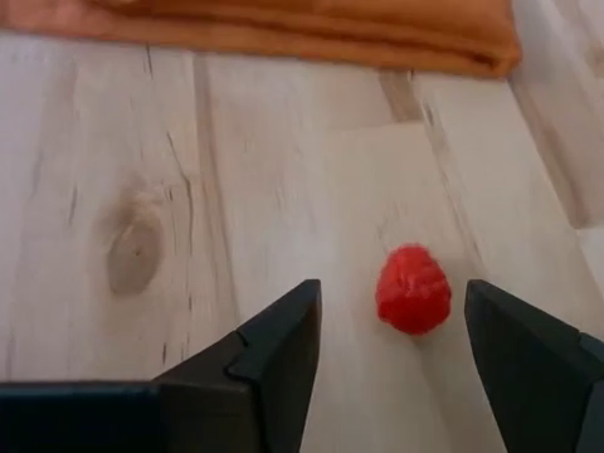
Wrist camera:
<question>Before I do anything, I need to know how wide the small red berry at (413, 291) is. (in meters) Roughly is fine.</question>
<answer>0.02</answer>
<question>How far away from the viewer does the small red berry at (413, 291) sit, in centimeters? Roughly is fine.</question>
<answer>12</answer>
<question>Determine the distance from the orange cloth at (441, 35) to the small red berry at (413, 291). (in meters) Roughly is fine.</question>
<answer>0.12</answer>
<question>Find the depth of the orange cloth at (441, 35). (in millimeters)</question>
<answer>173</answer>
